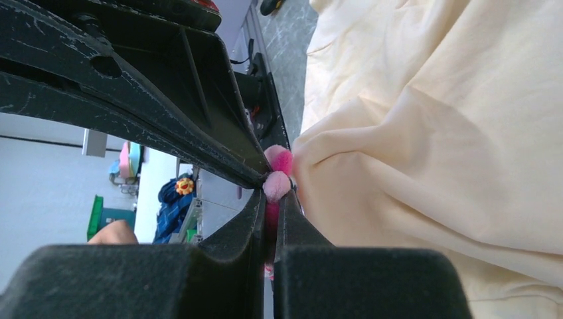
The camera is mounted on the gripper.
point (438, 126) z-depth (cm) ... 21.5
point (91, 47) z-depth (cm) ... 9.5
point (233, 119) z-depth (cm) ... 14.7
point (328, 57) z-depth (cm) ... 36.3
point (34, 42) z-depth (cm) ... 8.9
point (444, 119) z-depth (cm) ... 21.2
